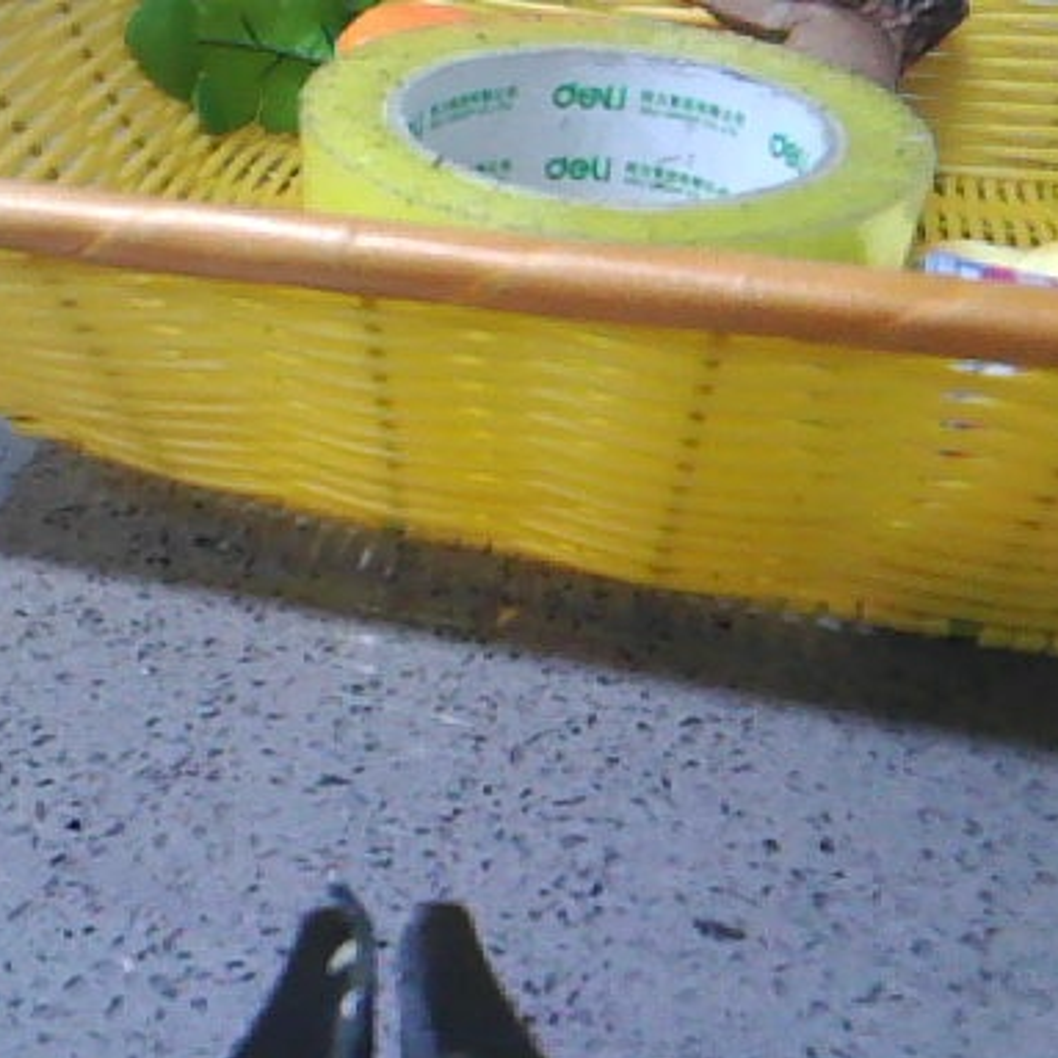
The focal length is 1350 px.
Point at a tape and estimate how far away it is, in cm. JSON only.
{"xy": [620, 142], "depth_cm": 28.7}
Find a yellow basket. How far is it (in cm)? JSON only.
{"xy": [393, 415], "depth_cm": 20.1}
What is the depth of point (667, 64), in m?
0.28
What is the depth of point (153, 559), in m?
0.23
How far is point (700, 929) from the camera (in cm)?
17.5
